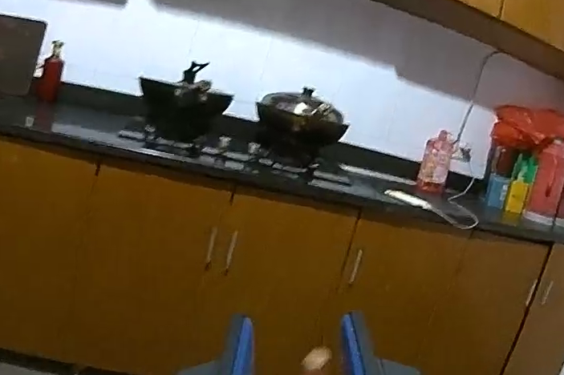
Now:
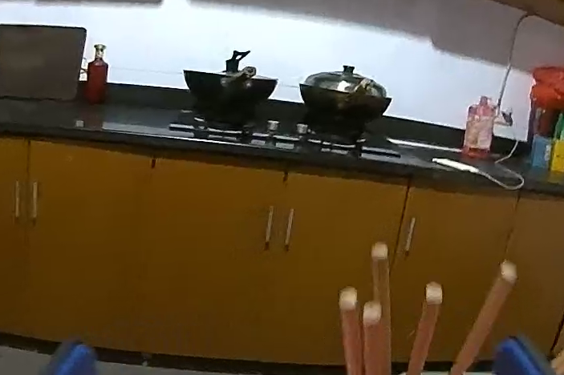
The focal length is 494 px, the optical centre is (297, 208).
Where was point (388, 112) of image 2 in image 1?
[344, 139]
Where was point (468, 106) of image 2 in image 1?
[426, 139]
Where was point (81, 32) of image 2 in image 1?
[41, 26]
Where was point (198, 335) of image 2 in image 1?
[130, 352]
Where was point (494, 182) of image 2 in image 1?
[446, 219]
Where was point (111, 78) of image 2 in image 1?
[66, 77]
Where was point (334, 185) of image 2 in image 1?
[281, 210]
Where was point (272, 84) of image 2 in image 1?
[227, 100]
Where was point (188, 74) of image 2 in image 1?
[143, 81]
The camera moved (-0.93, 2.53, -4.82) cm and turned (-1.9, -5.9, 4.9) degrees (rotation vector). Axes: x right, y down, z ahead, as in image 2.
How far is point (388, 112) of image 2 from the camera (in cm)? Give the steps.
Same point in image 1: (344, 139)
Lens distortion: small
Without the rotation = (344, 139) rotated by (1.9, 5.9, -4.9) degrees = (389, 115)
Shift in y = 115 − 112 = 3 px, too small to triangulate
Depth ≈ 199.2 cm
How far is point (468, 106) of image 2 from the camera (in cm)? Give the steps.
Same point in image 1: (426, 139)
Lens distortion: too large to triangulate
Depth ≈ 203.8 cm
